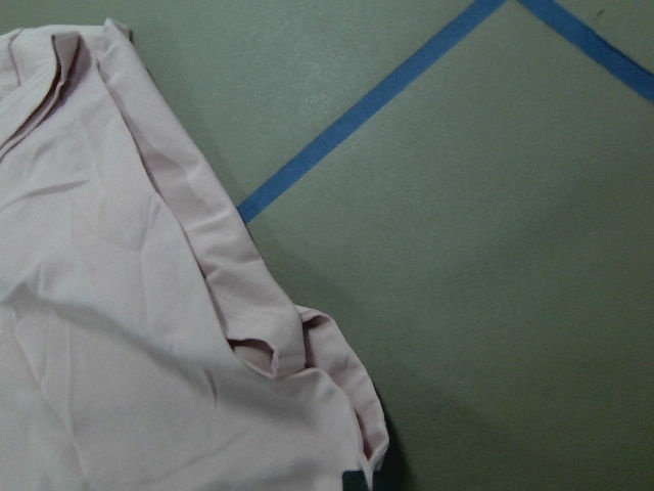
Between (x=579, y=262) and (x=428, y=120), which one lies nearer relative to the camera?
(x=579, y=262)

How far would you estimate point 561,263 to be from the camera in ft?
0.573

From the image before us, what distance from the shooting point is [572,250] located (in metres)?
0.175

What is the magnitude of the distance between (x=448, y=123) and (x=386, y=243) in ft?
0.189

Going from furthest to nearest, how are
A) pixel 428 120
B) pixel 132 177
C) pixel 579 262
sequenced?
pixel 132 177, pixel 428 120, pixel 579 262

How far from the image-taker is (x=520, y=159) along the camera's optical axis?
0.617 feet

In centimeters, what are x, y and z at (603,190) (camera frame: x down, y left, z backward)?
(-2.0, -10.3, -17.7)

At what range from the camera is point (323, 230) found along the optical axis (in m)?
0.202

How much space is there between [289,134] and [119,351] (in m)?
0.124

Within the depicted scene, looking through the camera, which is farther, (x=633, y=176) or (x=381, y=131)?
(x=381, y=131)

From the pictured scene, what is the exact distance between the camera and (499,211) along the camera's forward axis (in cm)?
18.5

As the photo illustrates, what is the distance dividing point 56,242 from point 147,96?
0.085m

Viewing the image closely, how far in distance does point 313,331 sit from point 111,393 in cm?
9.4

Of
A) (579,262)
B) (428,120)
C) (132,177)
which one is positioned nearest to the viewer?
(579,262)

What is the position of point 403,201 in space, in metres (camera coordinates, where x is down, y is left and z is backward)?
(-0.018, -0.031, -0.196)

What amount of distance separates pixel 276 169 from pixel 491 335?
0.115 meters

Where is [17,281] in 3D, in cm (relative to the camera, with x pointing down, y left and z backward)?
(1.9, 15.4, -23.4)

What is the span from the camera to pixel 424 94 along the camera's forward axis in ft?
0.674

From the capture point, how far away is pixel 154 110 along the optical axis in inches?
9.39

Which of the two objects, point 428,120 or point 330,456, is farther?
point 428,120

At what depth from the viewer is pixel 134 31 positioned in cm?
26.0

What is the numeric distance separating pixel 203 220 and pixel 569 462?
0.170 meters

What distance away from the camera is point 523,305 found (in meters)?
0.175
